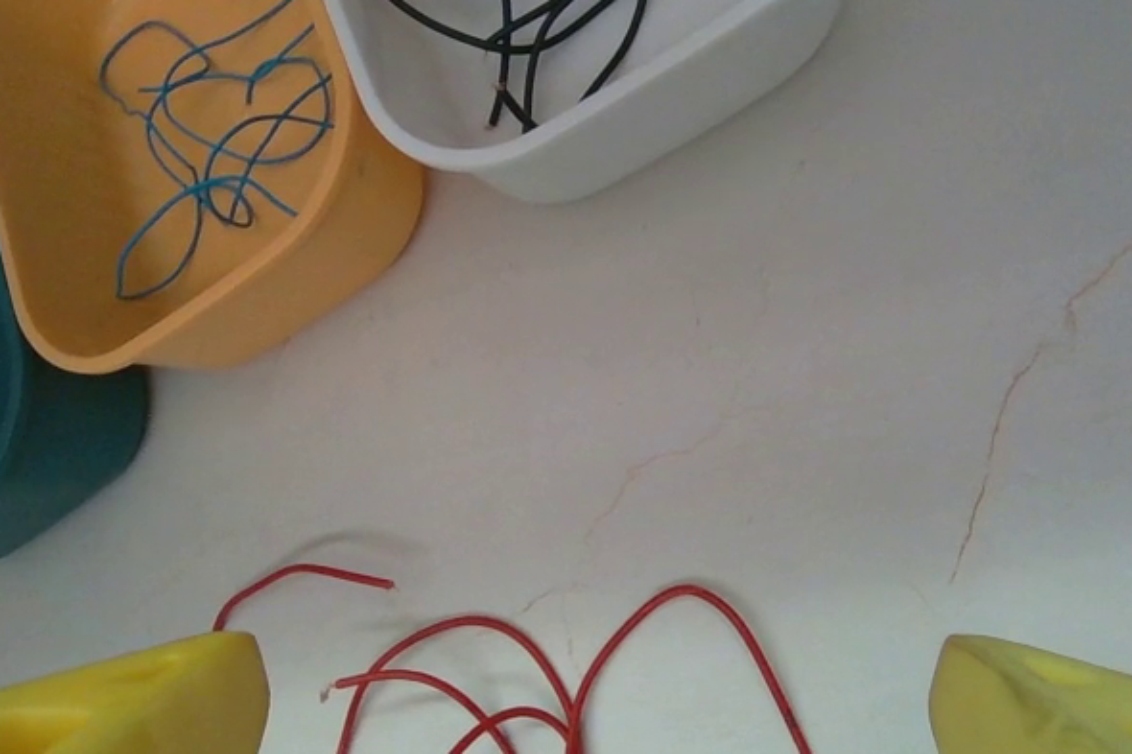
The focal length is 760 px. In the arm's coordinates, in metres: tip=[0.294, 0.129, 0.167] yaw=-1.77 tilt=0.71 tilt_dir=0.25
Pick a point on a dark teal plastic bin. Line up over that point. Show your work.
Dark teal plastic bin: pixel (62, 432)
Spot straight below the gripper: (768, 585)
Offset right in the picture ≈ -0.265 m
Offset up in the picture ≈ 0.054 m
Picture right, in the arm's axes = (cos(yaw), sin(yaw)) = (cos(-1.77), sin(-1.77)) = (-0.198, -0.980)
Picture up, in the arm's axes = (-sin(yaw), cos(yaw)) = (0.980, -0.198)
Move = offset right × picture right + offset up × picture up = -0.265 × (-0.198, -0.980) + 0.054 × (0.980, -0.198) = (0.105, 0.249) m
Goal = tip + move = (0.294, 0.129) + (0.105, 0.249) = (0.399, 0.378) m
Length of the move = √(0.105² + 0.249²) = 0.270 m
Lined up before the move (within 0.02 m)? 0.270 ≥ 0.02, so no
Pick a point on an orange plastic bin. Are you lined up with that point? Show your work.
Orange plastic bin: pixel (75, 183)
Spot straight below the gripper: (768, 585)
Offset right in the picture ≈ -0.290 m
Offset up in the picture ≈ 0.167 m
Picture right, in the arm's axes = (cos(yaw), sin(yaw)) = (cos(-1.77), sin(-1.77)) = (-0.198, -0.980)
Picture up, in the arm's axes = (-sin(yaw), cos(yaw)) = (0.980, -0.198)
Move = offset right × picture right + offset up × picture up = -0.290 × (-0.198, -0.980) + 0.167 × (0.980, -0.198) = (0.221, 0.251) m
Goal = tip + move = (0.294, 0.129) + (0.221, 0.251) = (0.515, 0.380) m
Length of the move = √(0.221² + 0.251²) = 0.334 m
Lined up (within 0.02 m)? 0.334 ≥ 0.02, so no
